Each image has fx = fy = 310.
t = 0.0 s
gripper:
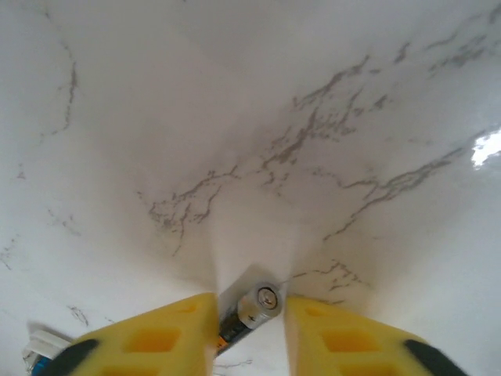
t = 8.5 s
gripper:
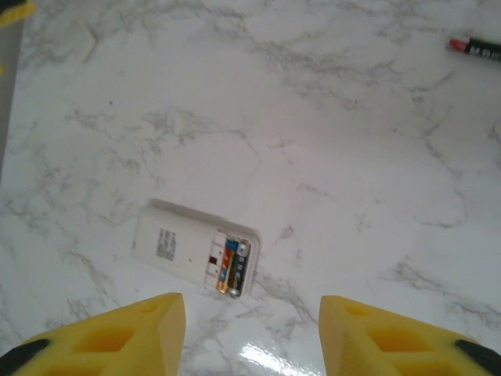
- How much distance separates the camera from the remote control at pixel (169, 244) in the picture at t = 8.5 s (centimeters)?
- Approx. 28 centimeters
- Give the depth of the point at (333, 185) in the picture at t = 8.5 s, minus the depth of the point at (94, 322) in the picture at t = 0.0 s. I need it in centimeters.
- 10 centimeters
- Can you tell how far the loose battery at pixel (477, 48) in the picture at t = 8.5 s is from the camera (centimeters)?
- Approx. 19 centimeters
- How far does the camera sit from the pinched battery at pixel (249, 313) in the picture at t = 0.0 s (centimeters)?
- Approx. 9 centimeters
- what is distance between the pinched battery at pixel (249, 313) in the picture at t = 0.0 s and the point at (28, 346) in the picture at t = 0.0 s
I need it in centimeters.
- Approx. 14 centimeters
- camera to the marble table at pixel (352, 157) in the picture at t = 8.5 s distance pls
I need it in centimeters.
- Approx. 23 centimeters
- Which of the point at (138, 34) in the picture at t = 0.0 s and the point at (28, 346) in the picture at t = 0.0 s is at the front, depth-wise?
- The point at (138, 34) in the picture at t = 0.0 s
